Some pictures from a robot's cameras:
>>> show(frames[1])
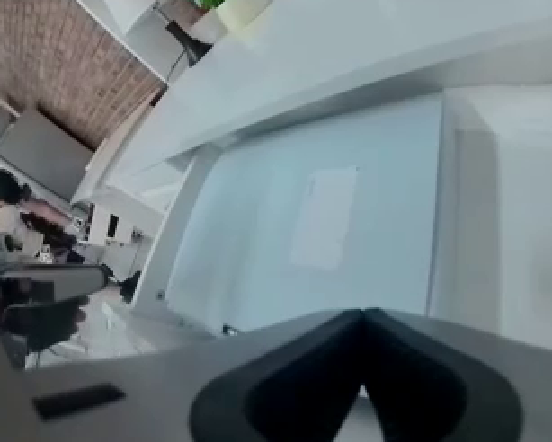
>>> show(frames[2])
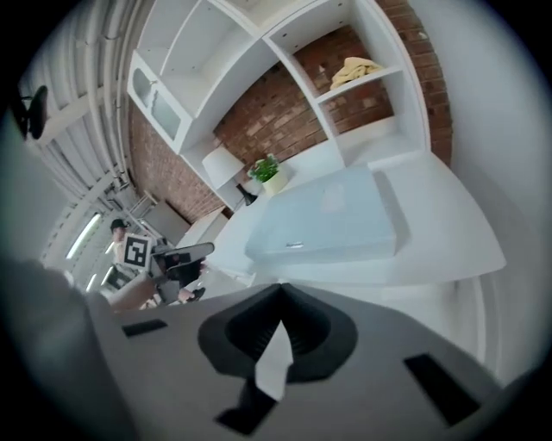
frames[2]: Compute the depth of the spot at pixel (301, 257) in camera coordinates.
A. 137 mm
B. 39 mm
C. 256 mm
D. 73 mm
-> C
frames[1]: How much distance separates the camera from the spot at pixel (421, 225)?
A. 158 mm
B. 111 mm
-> A
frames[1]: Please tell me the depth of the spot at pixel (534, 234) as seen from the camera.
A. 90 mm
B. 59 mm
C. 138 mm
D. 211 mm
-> C
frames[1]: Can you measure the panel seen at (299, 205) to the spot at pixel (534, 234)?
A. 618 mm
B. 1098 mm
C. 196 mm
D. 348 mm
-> C
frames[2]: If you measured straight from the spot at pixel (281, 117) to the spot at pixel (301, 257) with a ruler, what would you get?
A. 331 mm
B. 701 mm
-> B
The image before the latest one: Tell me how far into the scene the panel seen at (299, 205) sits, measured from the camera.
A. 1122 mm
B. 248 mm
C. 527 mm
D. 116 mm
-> B
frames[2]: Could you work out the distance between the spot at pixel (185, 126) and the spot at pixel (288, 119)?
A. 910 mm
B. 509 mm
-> B
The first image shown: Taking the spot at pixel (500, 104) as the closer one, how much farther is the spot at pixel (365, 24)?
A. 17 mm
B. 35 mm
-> B
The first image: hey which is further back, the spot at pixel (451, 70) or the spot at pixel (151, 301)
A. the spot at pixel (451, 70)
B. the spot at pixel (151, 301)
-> B
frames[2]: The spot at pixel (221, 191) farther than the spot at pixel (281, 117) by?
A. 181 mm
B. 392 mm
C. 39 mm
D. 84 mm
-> A
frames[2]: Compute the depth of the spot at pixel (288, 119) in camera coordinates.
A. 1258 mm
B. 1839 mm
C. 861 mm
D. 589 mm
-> D
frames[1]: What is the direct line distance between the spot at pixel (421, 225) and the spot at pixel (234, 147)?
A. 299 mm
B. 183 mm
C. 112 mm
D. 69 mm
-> A
